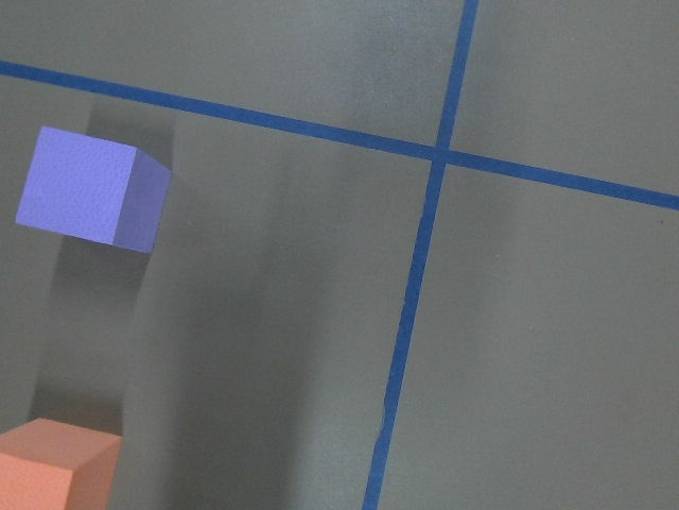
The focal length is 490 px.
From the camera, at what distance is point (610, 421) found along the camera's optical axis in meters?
0.341

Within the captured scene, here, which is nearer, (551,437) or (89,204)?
(89,204)

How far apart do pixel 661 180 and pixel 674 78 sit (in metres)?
0.077

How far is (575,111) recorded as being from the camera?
35.5 cm

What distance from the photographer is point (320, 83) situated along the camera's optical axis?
0.357m

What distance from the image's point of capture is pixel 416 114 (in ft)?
1.165

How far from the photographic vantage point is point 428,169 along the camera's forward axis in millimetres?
352

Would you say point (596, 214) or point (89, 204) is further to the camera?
point (596, 214)

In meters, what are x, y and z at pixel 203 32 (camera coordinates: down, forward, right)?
(-0.162, 0.359, -0.100)

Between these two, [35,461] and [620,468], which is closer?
[35,461]

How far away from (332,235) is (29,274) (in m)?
0.218

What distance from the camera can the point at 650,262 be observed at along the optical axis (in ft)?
1.141

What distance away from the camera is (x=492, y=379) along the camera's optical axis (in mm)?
343

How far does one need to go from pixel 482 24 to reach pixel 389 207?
152 millimetres

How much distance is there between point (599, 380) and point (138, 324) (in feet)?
1.071

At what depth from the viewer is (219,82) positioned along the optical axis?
357 millimetres

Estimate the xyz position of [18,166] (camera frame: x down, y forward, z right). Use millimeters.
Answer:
(-63, 353, -232)

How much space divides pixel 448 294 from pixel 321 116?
0.157m

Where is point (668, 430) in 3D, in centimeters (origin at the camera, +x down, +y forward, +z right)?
(12.4, 34.0, 23.0)

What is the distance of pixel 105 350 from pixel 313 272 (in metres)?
0.156

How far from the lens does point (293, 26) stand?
0.360 meters
